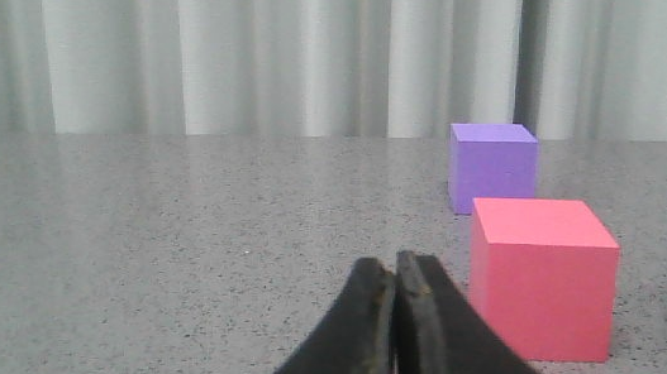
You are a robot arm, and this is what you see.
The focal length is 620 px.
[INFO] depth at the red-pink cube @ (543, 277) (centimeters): 28.5
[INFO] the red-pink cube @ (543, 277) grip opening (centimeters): 7.1
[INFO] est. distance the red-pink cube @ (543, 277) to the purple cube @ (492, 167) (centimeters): 19.2
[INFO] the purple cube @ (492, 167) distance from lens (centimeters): 47.1
